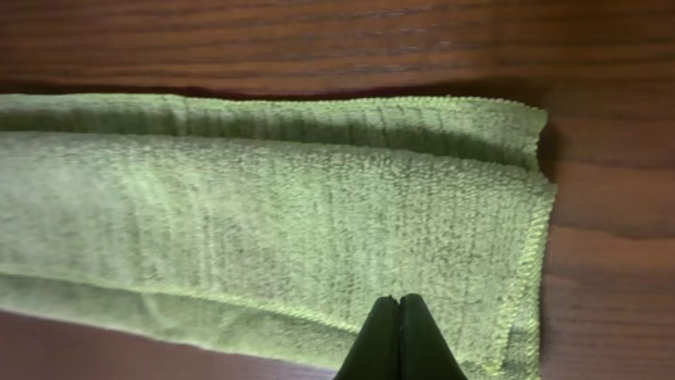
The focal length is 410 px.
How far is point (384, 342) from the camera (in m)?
0.070
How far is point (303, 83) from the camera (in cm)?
16.5
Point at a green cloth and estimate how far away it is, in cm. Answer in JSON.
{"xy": [214, 223], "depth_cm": 17.5}
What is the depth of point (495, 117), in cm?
14.2
